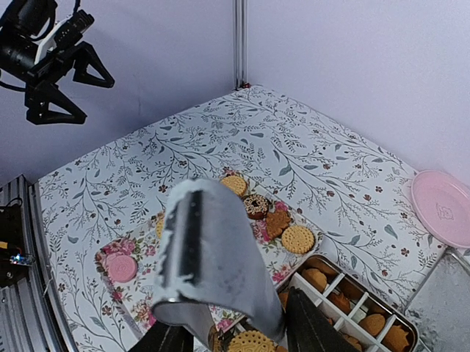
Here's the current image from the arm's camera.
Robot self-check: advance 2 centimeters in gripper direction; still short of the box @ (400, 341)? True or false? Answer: True
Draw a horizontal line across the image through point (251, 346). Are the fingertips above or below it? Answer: Above
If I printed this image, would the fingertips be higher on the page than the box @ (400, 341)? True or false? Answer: True
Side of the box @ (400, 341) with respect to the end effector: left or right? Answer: right
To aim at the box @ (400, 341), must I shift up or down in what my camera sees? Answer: down
